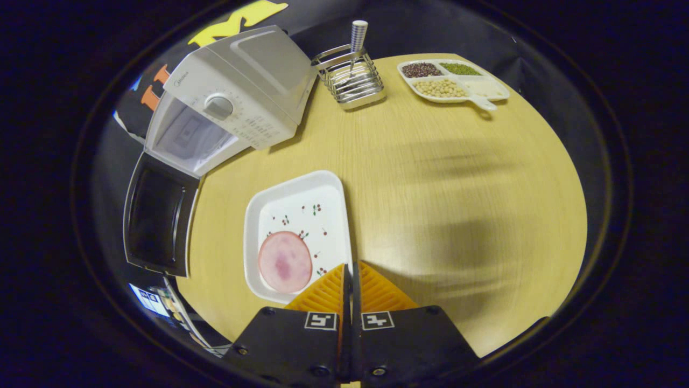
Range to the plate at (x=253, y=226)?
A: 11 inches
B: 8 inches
B
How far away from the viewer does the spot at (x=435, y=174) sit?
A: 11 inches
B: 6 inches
B
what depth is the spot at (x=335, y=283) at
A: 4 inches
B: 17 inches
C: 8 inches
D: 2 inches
A
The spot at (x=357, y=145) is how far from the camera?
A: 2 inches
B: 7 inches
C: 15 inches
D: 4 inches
B
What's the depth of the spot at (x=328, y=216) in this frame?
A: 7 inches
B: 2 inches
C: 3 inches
A
